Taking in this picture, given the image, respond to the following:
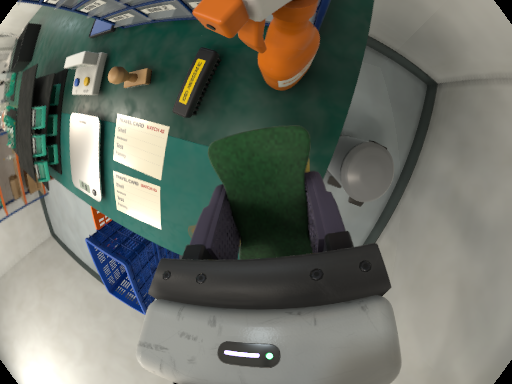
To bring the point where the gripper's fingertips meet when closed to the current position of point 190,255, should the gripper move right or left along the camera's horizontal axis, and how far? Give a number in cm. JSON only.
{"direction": "left", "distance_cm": 4.1}

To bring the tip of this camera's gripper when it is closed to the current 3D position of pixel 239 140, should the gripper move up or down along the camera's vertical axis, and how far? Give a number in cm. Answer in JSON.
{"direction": "up", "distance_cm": 3.5}

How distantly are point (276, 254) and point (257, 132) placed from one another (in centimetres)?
8.7

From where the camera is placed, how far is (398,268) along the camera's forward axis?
2.372 ft

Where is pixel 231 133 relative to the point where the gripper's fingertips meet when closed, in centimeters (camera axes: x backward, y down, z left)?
(-14.4, -9.6, 4.8)

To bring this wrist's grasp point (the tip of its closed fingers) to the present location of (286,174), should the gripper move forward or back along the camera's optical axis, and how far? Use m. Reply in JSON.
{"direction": "back", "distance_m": 0.025}

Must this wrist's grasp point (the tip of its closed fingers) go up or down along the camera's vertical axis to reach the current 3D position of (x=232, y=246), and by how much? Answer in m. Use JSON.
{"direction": "down", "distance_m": 0.030}

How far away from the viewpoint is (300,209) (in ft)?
0.37

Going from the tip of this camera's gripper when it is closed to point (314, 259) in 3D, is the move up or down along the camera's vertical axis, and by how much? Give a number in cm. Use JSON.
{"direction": "down", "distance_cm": 1.9}

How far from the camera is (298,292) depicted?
0.05m

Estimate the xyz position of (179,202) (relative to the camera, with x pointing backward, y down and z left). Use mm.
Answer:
(-335, 20, 148)

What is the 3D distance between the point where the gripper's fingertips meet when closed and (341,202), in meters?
1.07

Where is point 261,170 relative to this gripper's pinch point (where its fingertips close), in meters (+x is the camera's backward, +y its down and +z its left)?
(0.022, -0.018, 0.007)

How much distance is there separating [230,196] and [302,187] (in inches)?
1.75

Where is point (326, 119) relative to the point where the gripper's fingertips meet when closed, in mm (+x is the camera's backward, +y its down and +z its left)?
(-115, -113, -95)

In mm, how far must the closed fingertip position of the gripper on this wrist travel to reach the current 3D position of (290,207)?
22

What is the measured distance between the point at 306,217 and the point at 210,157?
0.07 m

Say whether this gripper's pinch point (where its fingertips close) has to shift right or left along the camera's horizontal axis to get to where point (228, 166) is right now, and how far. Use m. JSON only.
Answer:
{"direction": "left", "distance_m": 0.027}

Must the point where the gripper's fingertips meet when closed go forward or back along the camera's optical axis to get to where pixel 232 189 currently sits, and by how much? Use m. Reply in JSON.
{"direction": "back", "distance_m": 0.018}

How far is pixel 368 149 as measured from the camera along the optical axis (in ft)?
1.92
